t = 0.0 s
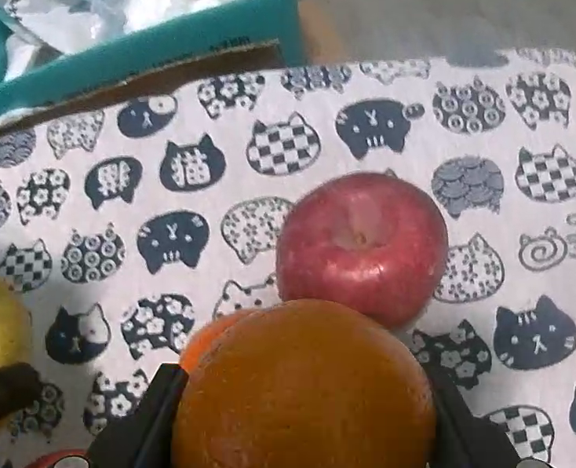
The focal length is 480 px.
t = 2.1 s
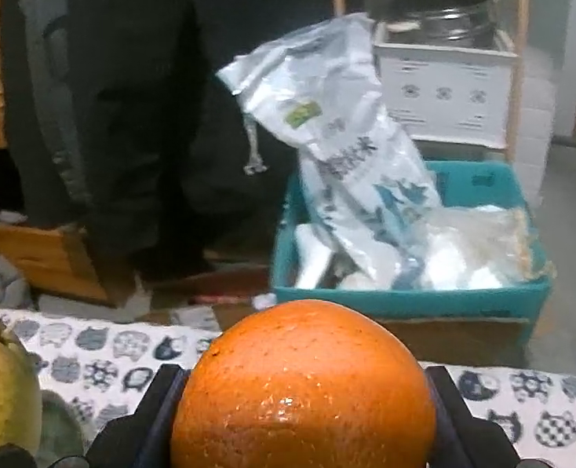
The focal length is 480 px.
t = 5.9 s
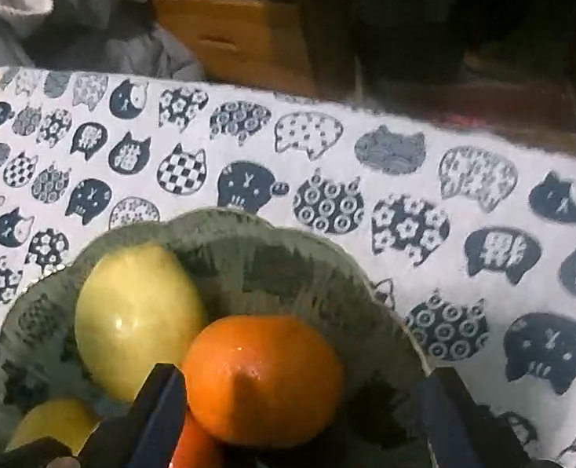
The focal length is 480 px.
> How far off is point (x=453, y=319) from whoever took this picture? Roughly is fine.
It's about 211 mm away.
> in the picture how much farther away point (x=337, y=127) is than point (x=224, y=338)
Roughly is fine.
103 mm farther.
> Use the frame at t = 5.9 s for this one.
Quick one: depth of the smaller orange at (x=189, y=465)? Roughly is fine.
That's 178 mm.
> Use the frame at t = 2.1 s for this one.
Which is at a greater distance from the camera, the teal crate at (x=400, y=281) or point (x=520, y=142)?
It's point (x=520, y=142).
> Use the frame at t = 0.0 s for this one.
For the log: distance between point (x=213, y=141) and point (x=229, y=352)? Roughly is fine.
~194 mm
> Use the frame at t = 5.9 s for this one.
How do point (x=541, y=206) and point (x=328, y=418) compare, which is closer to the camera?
Point (x=328, y=418) is closest.
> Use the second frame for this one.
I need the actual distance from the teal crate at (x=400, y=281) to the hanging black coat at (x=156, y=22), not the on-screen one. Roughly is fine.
Straight line: 451 mm.
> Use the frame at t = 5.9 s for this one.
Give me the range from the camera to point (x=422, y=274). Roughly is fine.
Estimated at 233 mm.
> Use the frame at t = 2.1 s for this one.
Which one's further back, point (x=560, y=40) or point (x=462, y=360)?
Point (x=560, y=40) is more distant.
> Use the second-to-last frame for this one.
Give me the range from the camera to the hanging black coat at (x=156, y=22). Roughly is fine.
Close to 556 mm.
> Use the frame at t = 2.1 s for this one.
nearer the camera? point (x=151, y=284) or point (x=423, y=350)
Looks like point (x=423, y=350).
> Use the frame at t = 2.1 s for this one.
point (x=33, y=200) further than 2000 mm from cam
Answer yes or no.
No
